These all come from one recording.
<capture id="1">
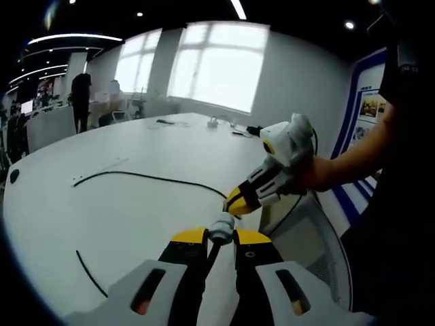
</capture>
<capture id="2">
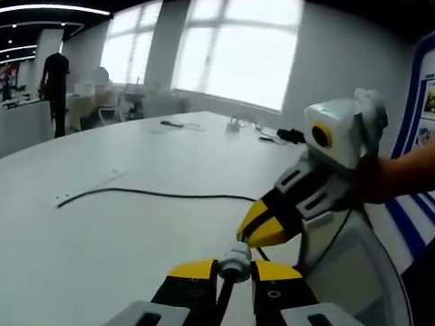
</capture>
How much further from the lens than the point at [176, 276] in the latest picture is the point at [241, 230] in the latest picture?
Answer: Approximately 11.5 cm.
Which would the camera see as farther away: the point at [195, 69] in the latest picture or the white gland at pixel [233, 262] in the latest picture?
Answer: The point at [195, 69] in the latest picture sits farther back.
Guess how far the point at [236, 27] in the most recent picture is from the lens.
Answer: It's roughly 228.7 cm from the lens.
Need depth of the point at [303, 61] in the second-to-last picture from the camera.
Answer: The point at [303, 61] in the second-to-last picture sits about 159.5 cm away.
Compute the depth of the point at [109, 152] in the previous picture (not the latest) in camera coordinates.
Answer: Depth: 53.3 cm.
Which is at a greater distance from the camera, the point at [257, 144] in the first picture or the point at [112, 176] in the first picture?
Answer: the point at [257, 144] in the first picture
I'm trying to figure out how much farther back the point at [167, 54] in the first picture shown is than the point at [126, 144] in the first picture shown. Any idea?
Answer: The point at [167, 54] in the first picture shown is farther by 179.2 cm.
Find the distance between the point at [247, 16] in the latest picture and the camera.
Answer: It's 215.5 cm away.
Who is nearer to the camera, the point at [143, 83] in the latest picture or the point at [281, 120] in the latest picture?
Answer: The point at [281, 120] in the latest picture is closer.
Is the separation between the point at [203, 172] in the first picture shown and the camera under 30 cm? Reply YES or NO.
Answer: NO
